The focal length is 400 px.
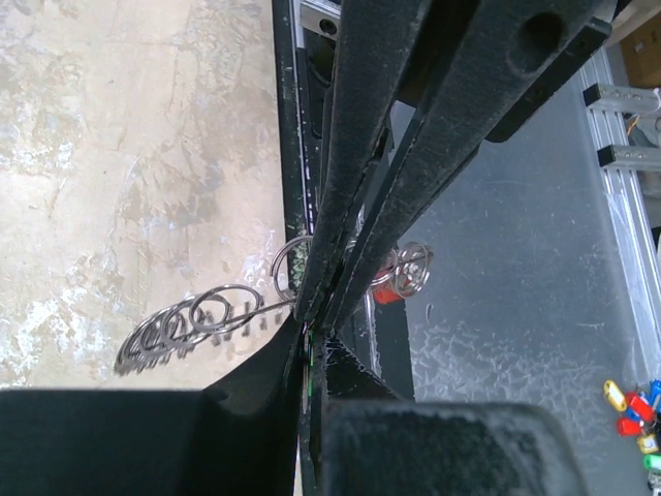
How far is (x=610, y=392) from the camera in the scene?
56.8cm

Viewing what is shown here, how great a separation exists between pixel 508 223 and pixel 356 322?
0.910ft

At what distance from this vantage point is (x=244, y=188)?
466 mm

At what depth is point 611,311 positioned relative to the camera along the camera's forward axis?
610mm

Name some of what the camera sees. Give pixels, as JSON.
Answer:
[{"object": "green key", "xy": [310, 389]}]

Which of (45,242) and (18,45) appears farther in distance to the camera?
(18,45)

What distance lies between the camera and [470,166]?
0.575m

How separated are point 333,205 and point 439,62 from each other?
3.5 cm

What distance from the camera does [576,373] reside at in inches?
22.12

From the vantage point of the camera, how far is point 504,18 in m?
0.067

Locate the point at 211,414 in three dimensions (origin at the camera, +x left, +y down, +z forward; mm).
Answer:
(11, 14, 34)

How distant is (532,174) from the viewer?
61.4 centimetres

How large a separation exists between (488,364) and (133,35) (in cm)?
58.8

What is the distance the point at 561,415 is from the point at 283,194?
471mm

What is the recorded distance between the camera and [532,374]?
1.758 ft

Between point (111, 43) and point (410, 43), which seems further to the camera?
point (111, 43)

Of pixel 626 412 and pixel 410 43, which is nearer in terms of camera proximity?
pixel 410 43

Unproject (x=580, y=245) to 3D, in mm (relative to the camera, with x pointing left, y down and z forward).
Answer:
(-380, -9, 618)
